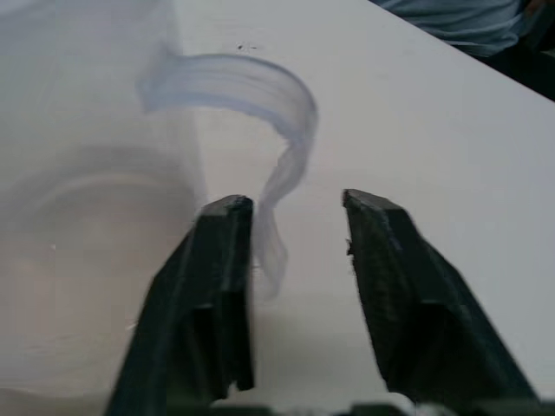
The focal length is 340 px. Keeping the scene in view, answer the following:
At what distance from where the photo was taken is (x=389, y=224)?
0.070m

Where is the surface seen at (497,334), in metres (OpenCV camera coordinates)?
(0.039, 0.023, 0.060)

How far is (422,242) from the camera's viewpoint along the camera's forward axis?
0.220ft

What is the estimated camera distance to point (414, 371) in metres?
0.067

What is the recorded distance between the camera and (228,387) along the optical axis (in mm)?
66

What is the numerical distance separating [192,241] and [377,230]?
38 millimetres

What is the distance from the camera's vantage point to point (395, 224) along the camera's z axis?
70 millimetres

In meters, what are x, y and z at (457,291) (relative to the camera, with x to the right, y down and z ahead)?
(0.033, 0.016, 0.061)

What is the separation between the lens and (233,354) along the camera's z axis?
0.066 m

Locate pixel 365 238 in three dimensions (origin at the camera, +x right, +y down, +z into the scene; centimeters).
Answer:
(2.1, 0.8, 8.0)

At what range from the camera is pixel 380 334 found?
0.073 metres

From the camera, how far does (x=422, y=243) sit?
6.6 centimetres

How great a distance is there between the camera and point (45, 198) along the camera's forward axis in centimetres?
15.7
